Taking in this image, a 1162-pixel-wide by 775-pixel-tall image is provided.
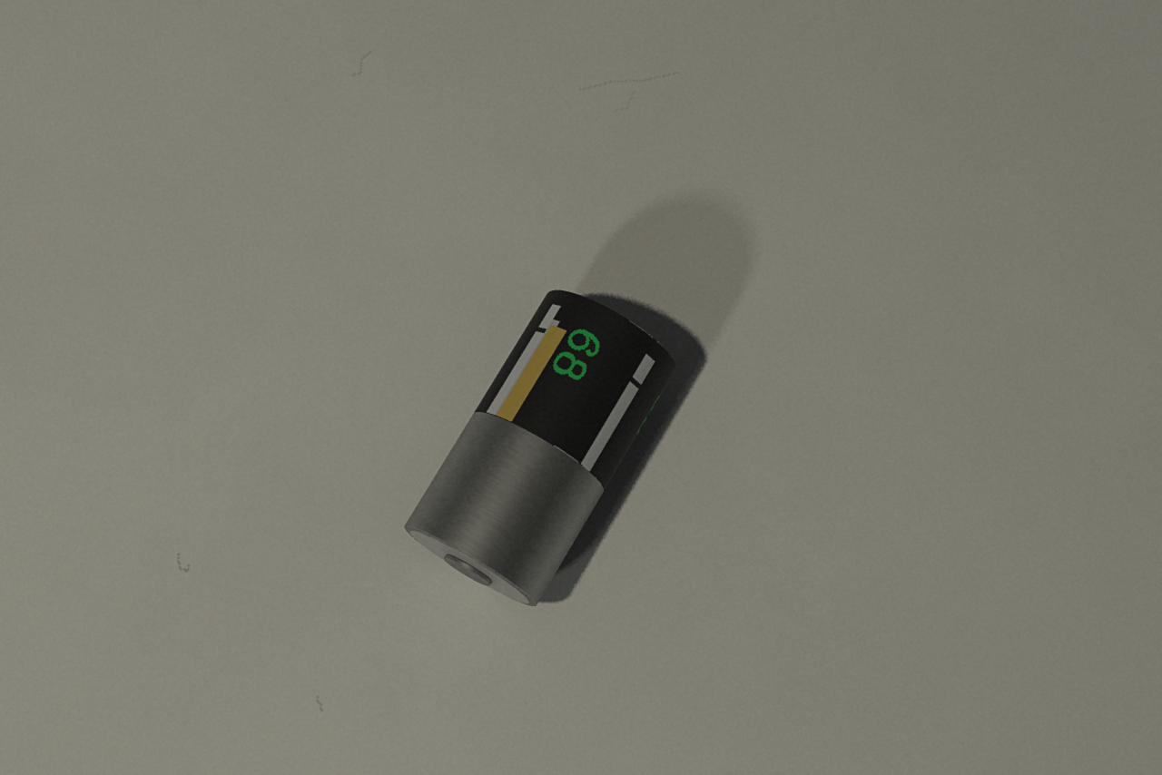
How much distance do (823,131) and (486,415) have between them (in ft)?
0.367

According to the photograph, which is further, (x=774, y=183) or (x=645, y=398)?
(x=774, y=183)

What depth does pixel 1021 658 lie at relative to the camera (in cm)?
42.4

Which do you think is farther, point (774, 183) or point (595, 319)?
point (774, 183)

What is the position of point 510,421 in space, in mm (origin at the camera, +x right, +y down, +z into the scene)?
(-15, 7, 404)

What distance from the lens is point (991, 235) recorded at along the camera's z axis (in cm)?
44.9

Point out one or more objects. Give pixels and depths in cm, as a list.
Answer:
- battery (542,446): 40.2 cm

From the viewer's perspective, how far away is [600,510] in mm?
432

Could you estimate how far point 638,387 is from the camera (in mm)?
411

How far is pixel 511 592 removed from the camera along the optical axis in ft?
1.347

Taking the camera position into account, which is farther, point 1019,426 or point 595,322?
point 1019,426

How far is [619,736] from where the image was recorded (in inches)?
16.51

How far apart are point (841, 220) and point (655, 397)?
6.8 centimetres

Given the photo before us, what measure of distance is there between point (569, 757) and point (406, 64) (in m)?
0.167

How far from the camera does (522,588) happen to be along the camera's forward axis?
0.401 metres

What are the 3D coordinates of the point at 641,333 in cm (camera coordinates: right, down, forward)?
(1.3, -1.1, 41.0)

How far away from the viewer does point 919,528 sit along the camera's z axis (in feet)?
1.415

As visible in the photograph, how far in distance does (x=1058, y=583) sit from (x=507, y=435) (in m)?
0.129
